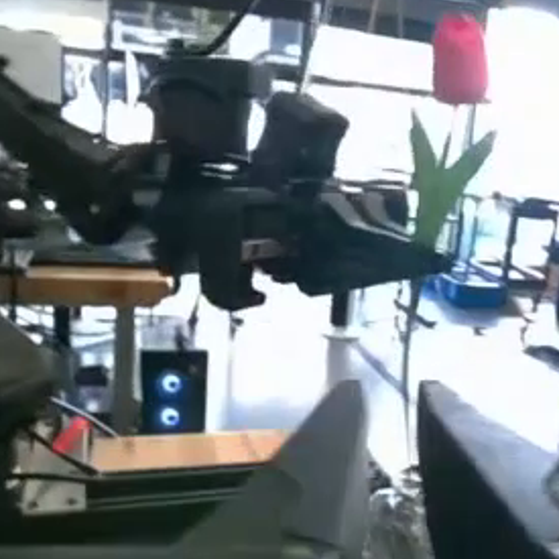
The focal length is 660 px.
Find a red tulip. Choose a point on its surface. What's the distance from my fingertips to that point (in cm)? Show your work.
Where the fingertips would meet: pixel (406, 413), depth: about 10.9 cm
Red tulip: pixel (460, 76), depth: about 35.3 cm
Forward = object depth - fingertip depth = 35.3 - 10.9 = 24.4 cm
Right of the fingertips: about 5.3 cm
Down from the fingertips: about -13.8 cm
Distance = sqrt(forward^2 + right^2 + down^2) = sqrt(24.4^2 + 5.3^2 + (-13.8)^2) = 28.5 cm
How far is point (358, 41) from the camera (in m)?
4.695
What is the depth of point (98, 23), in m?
4.404
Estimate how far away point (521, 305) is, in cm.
516.9
